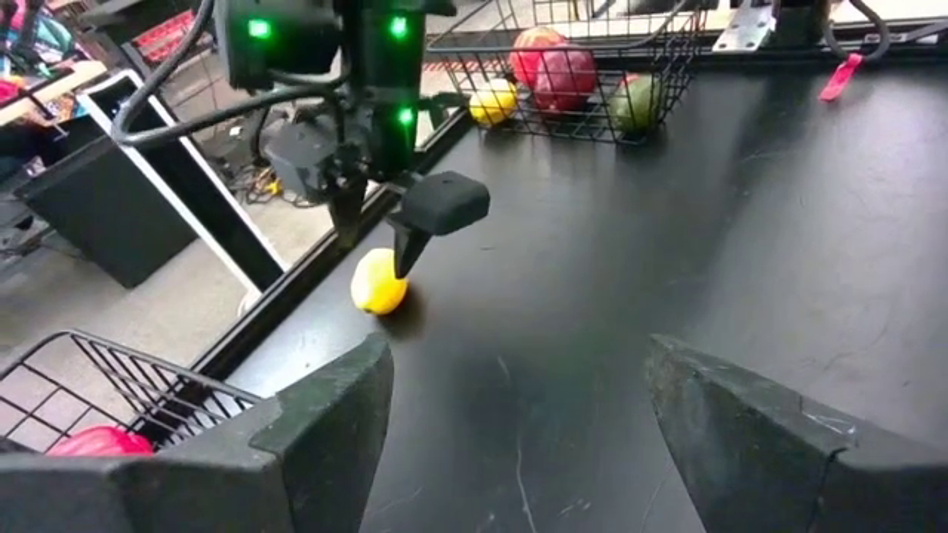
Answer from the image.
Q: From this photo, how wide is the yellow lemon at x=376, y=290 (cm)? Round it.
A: 5 cm
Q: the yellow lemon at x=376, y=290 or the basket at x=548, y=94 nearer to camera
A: the yellow lemon
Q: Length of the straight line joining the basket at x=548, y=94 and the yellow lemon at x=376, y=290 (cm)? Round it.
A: 33 cm
